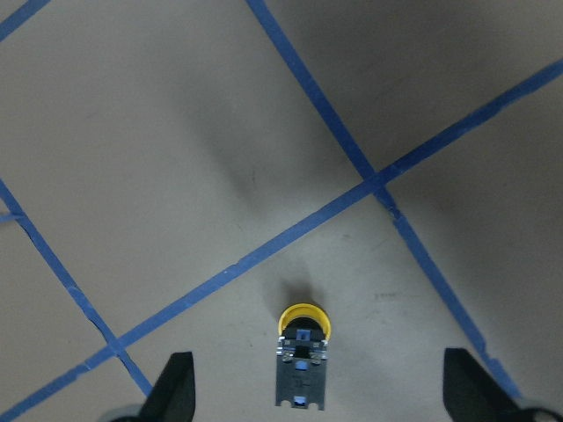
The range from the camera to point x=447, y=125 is 11.0 inches.
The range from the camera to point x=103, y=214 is 12.2 inches.
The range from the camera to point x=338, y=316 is 12.1 inches.
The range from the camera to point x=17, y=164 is 12.1 inches.
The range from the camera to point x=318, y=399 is 9.3 inches.
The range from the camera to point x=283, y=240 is 11.9 inches.
